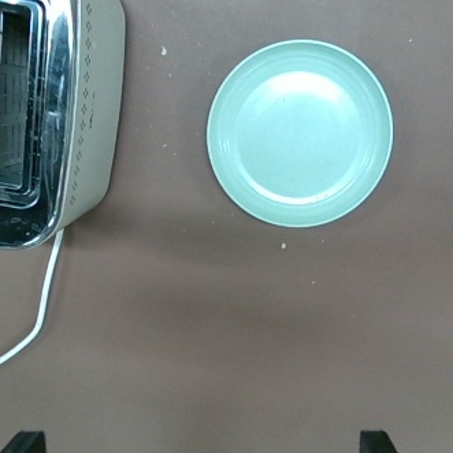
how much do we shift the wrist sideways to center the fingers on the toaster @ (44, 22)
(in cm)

Left 13.6 centimeters

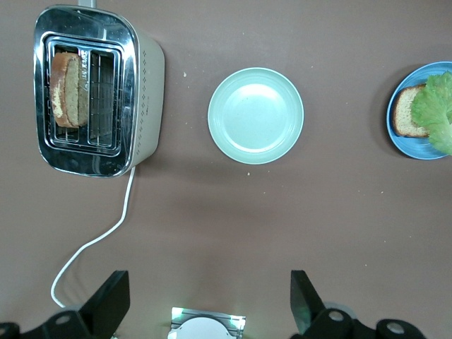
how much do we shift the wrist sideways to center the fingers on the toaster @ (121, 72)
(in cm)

Left 14.7 centimeters

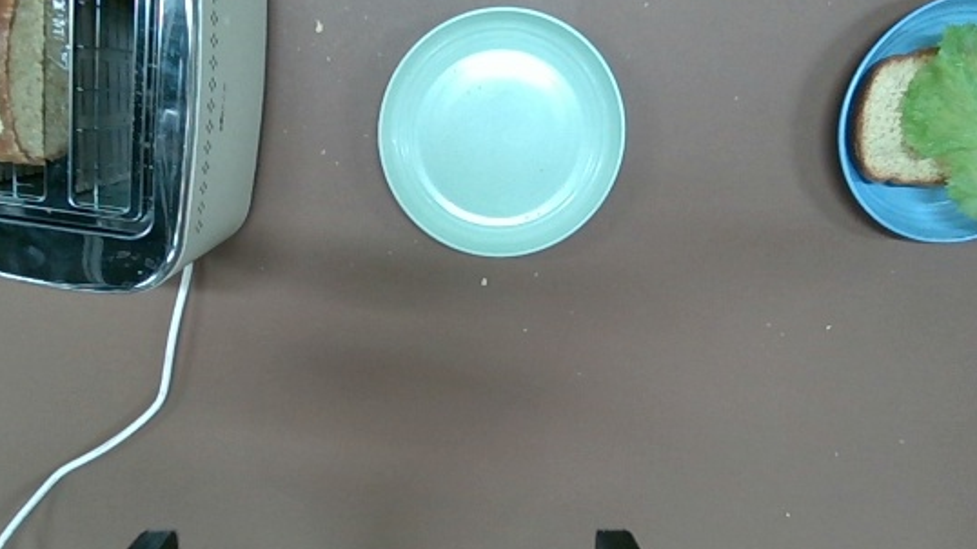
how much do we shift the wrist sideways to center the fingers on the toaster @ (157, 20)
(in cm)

Left 14.9 centimeters

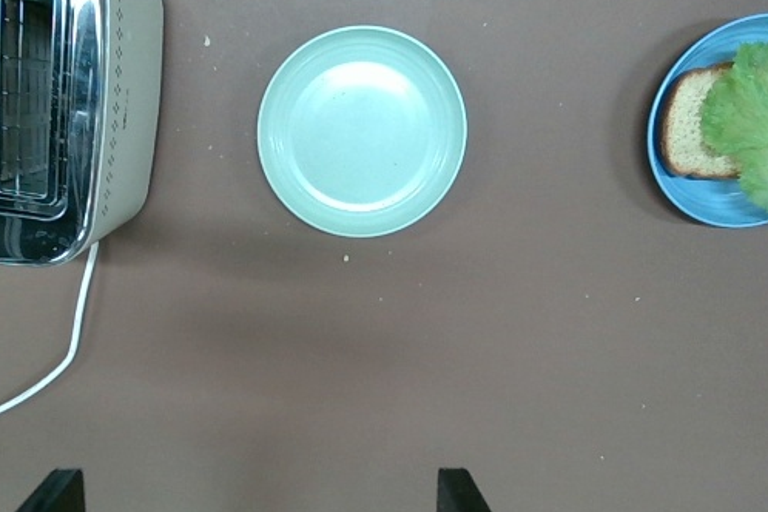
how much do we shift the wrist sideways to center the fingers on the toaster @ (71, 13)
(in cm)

Left 14.3 centimeters

